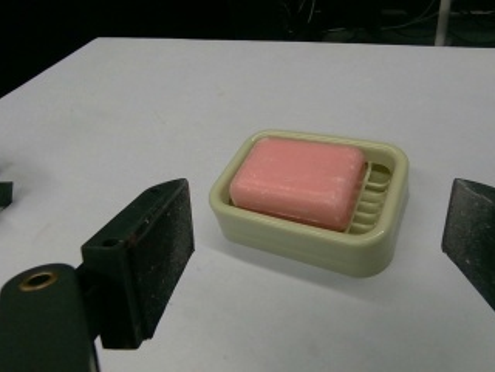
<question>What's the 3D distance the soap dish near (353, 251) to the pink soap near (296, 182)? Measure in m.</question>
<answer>~0.053 m</answer>
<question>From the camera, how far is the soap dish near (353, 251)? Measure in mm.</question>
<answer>~185 mm</answer>
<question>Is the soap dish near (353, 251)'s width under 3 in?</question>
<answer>no</answer>
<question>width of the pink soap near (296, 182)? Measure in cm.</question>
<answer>~7.6 cm</answer>
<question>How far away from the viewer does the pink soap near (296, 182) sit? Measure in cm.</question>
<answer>~20.3 cm</answer>
